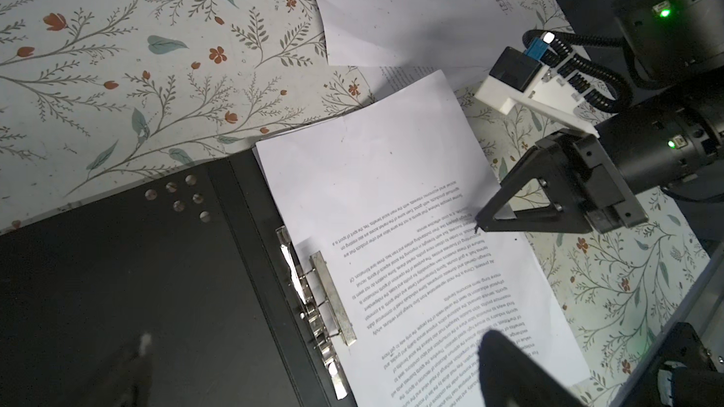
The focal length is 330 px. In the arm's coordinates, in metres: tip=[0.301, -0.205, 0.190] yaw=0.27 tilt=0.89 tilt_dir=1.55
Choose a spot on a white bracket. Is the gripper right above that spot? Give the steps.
White bracket: pixel (497, 96)
Spot straight below the gripper: (235, 323)
Error right in the image ≈ 0.189 m
Error up in the image ≈ 0.160 m
Image right, in the arm's axes = (cos(yaw), sin(yaw)) = (cos(0.27), sin(0.27)) = (0.964, 0.267)
Image up, in the arm's axes = (-sin(yaw), cos(yaw)) = (-0.267, 0.964)
Move = error right · image right + error up · image up = 0.189 · (0.964, 0.267) + 0.160 · (-0.267, 0.964) = (0.139, 0.205) m
Target = tip + move = (0.301, -0.205) + (0.139, 0.205) = (0.440, 0.000) m
Distance to move = √(0.139² + 0.205²) = 0.248 m
Lined up (within 0.02 m)? 0.248 ≥ 0.02, so no
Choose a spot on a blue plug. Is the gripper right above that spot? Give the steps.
Blue plug: pixel (534, 47)
Spot straight below the gripper: (235, 323)
Error right in the image ≈ 0.210 m
Error up in the image ≈ 0.192 m
Image right, in the arm's axes = (cos(yaw), sin(yaw)) = (cos(0.27), sin(0.27)) = (0.964, 0.267)
Image up, in the arm's axes = (-sin(yaw), cos(yaw)) = (-0.267, 0.964)
Move = error right · image right + error up · image up = 0.210 · (0.964, 0.267) + 0.192 · (-0.267, 0.964) = (0.151, 0.241) m
Target = tip + move = (0.301, -0.205) + (0.151, 0.241) = (0.452, 0.036) m
Distance to move = √(0.151² + 0.241²) = 0.284 m
Lined up (within 0.02 m)? 0.284 ≥ 0.02, so no
